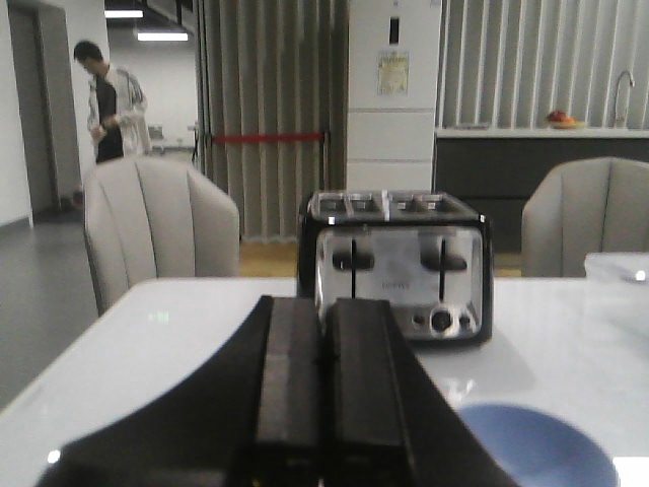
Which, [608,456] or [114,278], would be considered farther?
[114,278]

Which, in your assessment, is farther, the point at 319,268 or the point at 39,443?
the point at 319,268

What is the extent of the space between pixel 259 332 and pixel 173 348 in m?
0.617

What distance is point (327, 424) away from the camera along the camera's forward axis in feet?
0.268

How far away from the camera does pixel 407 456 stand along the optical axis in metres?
0.068

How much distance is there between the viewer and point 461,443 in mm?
71

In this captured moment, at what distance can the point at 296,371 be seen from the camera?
3.43 inches

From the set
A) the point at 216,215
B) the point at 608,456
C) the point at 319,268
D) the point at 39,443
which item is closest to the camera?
the point at 608,456

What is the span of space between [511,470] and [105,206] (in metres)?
1.264

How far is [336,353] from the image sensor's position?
92mm

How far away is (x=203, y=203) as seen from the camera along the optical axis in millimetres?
1633

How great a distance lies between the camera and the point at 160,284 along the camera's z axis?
0.925m

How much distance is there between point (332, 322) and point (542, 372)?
59.1cm

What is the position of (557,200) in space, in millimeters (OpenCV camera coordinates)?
(773, -68, 1670)

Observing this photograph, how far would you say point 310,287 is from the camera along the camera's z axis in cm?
65.0

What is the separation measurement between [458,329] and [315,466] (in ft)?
2.000

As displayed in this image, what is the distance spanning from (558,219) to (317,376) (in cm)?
176.4

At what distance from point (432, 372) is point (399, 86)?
9.466 ft

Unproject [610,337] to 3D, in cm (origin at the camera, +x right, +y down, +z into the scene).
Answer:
(39.9, 16.3, 70.1)

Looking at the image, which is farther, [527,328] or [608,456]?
[527,328]

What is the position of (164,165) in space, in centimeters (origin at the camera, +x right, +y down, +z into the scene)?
(-51.4, -17.6, 159.7)

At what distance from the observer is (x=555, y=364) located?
628mm

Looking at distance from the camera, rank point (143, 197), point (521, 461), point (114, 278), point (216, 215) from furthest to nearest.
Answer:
point (216, 215) → point (143, 197) → point (114, 278) → point (521, 461)
